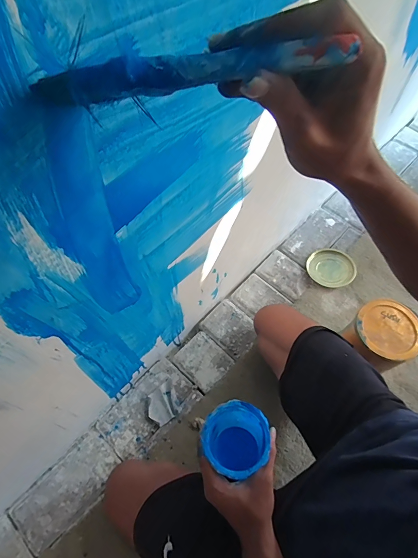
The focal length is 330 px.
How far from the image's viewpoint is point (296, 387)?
584 mm

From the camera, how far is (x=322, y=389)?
22.05 inches

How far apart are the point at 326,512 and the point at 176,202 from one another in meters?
0.438

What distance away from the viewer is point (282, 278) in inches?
35.31

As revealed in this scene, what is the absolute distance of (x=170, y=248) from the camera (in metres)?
0.529

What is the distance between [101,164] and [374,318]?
58.2 centimetres

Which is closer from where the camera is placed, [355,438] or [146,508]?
[355,438]

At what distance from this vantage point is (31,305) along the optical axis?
381 millimetres

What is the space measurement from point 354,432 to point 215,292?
0.428 m

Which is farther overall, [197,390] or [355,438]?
[197,390]

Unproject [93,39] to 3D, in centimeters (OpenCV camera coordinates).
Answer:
(-9.0, -18.7, 25.6)

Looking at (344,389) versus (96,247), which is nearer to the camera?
(96,247)

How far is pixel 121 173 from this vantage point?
35.7cm

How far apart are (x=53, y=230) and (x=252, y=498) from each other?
0.400 metres

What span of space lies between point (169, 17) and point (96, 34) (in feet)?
0.243

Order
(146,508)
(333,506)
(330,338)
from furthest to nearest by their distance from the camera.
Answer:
(330,338)
(146,508)
(333,506)

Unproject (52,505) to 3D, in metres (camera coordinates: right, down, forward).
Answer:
(-0.310, 0.449, 0.652)

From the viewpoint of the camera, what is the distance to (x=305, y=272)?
0.900m

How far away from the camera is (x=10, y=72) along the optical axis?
0.230 meters

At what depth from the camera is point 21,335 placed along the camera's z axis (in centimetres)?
39.4

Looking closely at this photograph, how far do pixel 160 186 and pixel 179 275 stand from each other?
220 millimetres

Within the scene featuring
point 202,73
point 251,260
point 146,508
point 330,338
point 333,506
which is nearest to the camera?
point 202,73

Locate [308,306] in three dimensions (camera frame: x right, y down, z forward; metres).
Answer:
(0.261, 0.072, 0.857)
